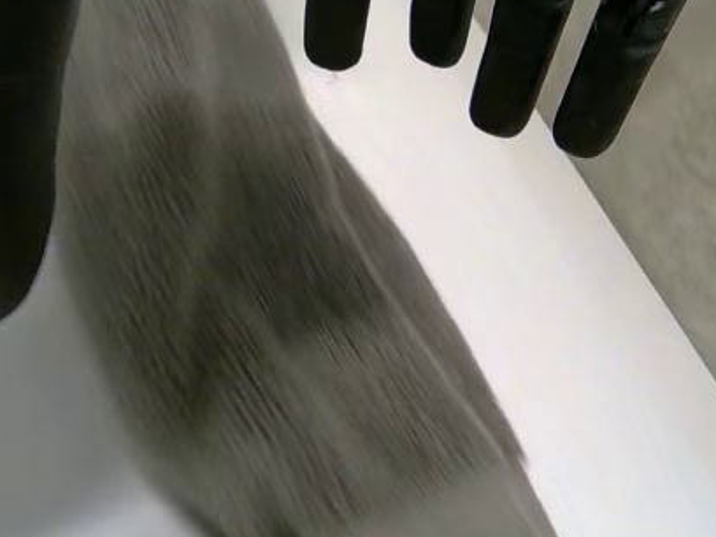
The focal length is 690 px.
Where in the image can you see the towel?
(297, 367)

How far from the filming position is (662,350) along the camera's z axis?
22.98 inches

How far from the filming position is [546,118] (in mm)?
679

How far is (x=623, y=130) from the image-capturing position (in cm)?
64.8

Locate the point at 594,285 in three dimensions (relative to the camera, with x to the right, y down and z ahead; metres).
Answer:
(0.188, 0.013, 0.560)

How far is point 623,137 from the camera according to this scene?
25.57 inches

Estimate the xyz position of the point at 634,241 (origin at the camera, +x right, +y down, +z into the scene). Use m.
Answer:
(0.257, -0.026, 0.656)

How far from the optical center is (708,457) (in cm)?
53.9

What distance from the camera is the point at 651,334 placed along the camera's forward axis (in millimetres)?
588

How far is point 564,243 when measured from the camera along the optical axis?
56.4cm

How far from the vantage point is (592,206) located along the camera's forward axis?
0.643 meters
